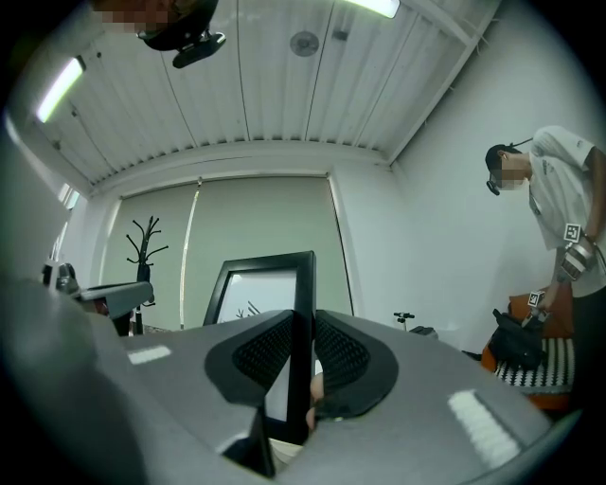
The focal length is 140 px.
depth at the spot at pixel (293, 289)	0.12 m
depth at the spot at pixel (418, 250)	1.47 m
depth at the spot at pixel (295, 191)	1.72 m
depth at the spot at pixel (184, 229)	1.36 m
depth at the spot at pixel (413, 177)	1.54 m
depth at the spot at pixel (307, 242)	1.52 m
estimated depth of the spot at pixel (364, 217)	1.49 m
